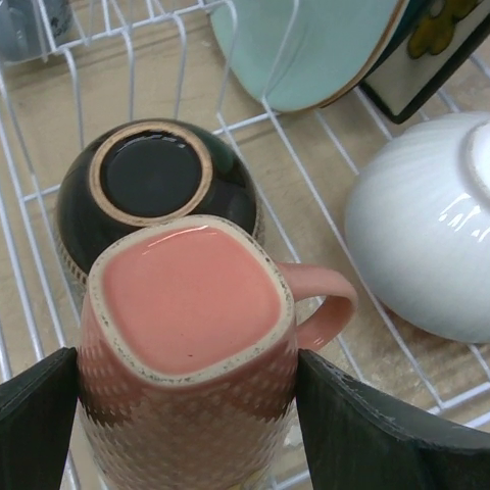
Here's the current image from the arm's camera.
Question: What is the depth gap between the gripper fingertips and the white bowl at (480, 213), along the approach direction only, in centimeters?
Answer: 5.3

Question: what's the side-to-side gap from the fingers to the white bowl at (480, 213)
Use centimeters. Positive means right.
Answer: +11.6

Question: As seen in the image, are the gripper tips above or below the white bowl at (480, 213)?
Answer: below

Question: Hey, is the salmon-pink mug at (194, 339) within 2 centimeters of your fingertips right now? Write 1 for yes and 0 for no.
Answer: 0

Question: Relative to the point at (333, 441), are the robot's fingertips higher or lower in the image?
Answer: higher

